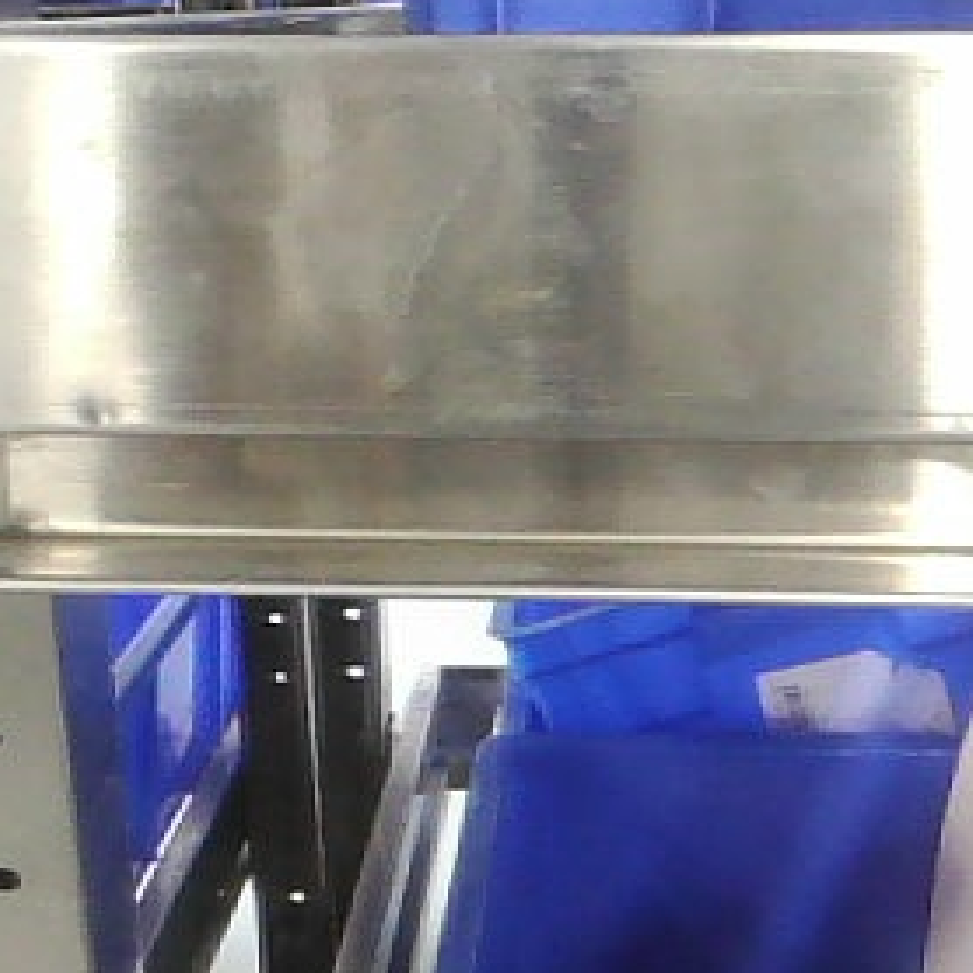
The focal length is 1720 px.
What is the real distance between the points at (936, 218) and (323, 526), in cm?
13.2
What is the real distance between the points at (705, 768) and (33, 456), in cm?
62.2
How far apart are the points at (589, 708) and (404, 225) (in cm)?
69.0
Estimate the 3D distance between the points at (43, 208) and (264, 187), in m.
0.039
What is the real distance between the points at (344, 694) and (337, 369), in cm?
100.3
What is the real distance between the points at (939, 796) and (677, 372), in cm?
65.2
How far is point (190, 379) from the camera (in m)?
0.303
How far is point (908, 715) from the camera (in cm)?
94.4
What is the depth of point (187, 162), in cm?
29.5
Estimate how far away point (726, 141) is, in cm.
28.9
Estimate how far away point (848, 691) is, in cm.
94.2
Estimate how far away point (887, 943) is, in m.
0.919
